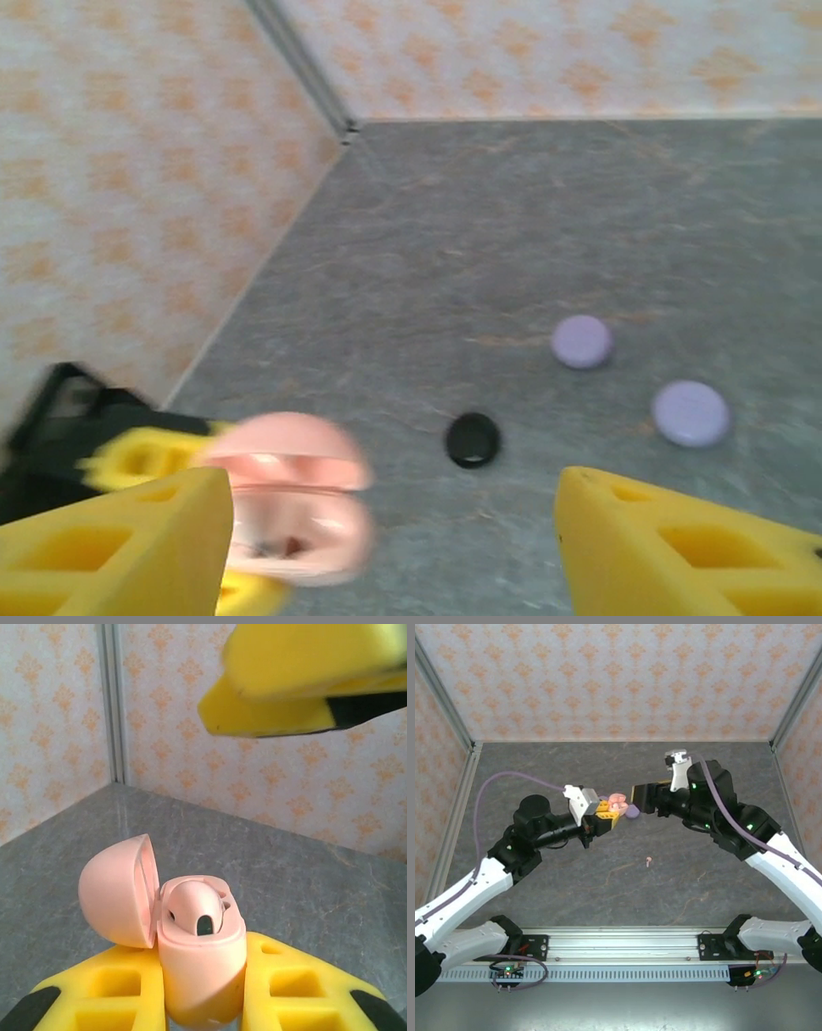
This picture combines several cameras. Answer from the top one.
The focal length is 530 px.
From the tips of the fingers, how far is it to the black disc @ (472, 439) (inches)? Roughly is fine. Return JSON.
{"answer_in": 15}

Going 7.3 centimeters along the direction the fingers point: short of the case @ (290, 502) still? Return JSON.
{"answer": false}

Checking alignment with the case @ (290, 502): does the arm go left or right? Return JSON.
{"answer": "left"}

